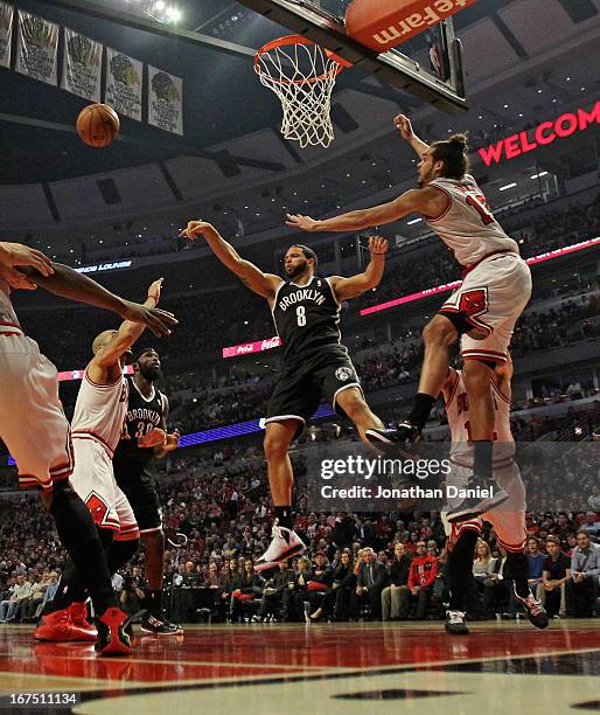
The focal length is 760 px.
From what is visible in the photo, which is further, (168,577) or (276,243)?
(276,243)

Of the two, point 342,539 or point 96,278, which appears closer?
point 342,539

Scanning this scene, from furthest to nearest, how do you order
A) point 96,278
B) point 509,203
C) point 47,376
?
point 96,278, point 509,203, point 47,376

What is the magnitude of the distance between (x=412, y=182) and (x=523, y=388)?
8645 mm

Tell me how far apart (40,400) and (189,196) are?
30323mm

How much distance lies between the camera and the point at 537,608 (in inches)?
195

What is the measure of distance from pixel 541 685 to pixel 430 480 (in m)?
14.3

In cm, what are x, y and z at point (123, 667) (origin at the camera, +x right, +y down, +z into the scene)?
(-65, 113, 277)

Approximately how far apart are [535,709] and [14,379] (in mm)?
2388

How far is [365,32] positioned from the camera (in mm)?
6156

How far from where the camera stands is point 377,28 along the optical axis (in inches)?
241

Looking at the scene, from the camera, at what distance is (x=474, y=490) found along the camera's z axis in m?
4.35

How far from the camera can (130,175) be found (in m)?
32.2

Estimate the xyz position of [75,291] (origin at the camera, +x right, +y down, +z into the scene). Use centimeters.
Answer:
(-99, -29, 334)

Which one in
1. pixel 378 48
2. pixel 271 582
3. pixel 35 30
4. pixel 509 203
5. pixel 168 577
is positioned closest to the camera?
pixel 378 48

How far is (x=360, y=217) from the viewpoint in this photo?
463 centimetres

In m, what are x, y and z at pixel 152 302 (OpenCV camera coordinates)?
(-1.03, -0.39, 5.29)

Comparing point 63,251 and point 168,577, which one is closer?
point 168,577

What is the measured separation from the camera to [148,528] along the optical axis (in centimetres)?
593

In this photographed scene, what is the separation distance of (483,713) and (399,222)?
31406 millimetres

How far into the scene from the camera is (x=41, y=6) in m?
24.0

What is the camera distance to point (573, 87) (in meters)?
26.1

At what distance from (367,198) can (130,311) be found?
27.1m
